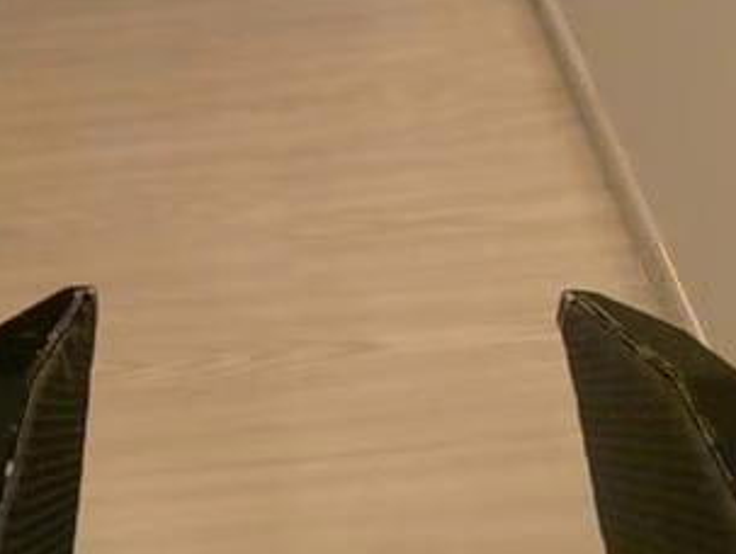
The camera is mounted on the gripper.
Check if pixel (314, 521) is closer to camera than pixel (219, 246).
Answer: Yes
Check if pixel (559, 88) is closer to camera than pixel (275, 353).
Answer: No
how far away is pixel (443, 506) from the camera in this shot
(in centimeters) Round it. Digits only.
Answer: 89
What's the distance between pixel (559, 88) and pixel (365, 411), in centimeters? Round it. Digits only.
Answer: 47
For this image, determine the depth of pixel (319, 441). (in centimeters) Round it. Digits only.
Answer: 92
Let me know the depth of pixel (365, 411). (in centimeters) Round it. Digits only.
Answer: 93
Distance of pixel (314, 521) relative to pixel (275, 353), in centimeters? Round it. Digits only.
Answer: 17
What is the distance between pixel (319, 441) and pixel (443, 506), measured point to point, in centimeters? Round it. Digits only.
Answer: 12
